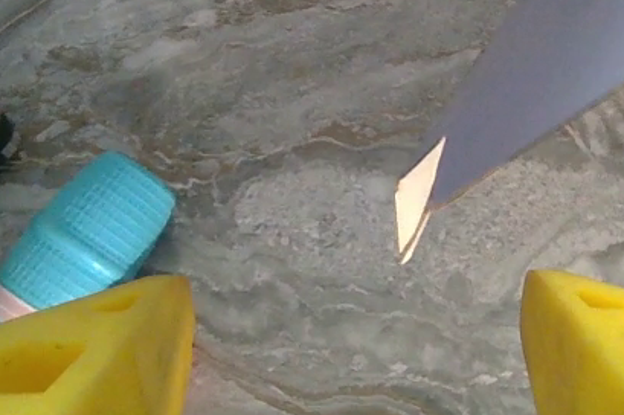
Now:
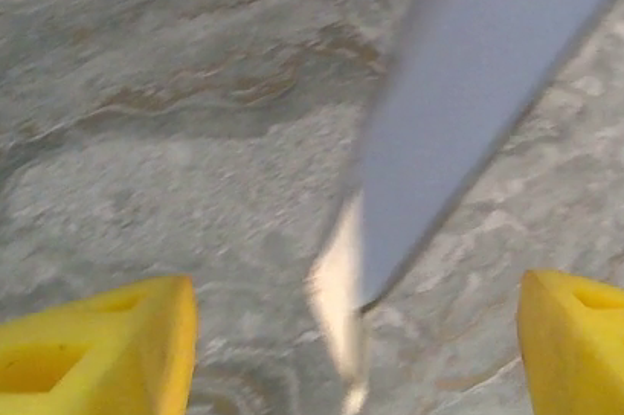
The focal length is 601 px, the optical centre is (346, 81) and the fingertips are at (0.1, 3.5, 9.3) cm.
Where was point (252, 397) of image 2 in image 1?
out of view
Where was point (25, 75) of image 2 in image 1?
[254, 101]
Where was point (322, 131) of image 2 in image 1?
[511, 185]
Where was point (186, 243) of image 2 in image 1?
[379, 270]
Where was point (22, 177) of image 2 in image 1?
[246, 190]
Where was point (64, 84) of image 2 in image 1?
[285, 113]
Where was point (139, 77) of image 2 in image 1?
[348, 113]
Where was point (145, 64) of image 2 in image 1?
[354, 103]
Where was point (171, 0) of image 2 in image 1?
[379, 46]
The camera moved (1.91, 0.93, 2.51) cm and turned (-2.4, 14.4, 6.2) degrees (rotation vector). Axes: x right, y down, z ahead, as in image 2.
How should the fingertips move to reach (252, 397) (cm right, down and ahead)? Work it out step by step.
Same point in image 1: out of view, so can't triangulate
Depth ≈ 20.3 cm
Right of the camera = (x - centre x) × depth / focal length = (252 - 346) × 20.3 / 601 = -3.2 cm
Down from the camera = (y - centre y) × depth / focal length = (397 - 81) × 20.3 / 601 = 10.7 cm
From the fingertips = (right, down, depth) - fingertips = (-3.2, 10.7, 20.3) - (0.1, 3.5, 9.3) = (-3.3, 7.2, 11.0) cm
Would closing now pinch that exact spot? no
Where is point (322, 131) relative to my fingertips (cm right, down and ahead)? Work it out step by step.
Same point in image 1: (511, 185)
Lens distortion: small
Without the rotation = (511, 185) rotated by (2.4, -14.4, -6.2) degrees = (364, 146)
Disparity in x = 364 - 322 = 42 px
Pixels from centre = 364 - 346 = 18 px
Depth = (focal length × move right - pixels from centre × move ahead) / disparity = (601 × 1.91 - 18 × 2.51) / 42 = (1147.91 - 45.18) / 42 = 1102.73 / 42 = 26.3 cm
Right of the camera = (x - centre x) × depth / focal length = (322 - 346) × 26.3 / 601 = -1.1 cm
Down from the camera = (y - centre y) × depth / focal length = (131 - 81) × 26.3 / 601 = 2.2 cm
From the fingertips = (right, down, depth) - fingertips = (-1.1, 2.2, 26.3) - (0.1, 3.5, 9.3) = (-1.2, -1.3, 17.0) cm
Would closing now pinch that exact spot? no
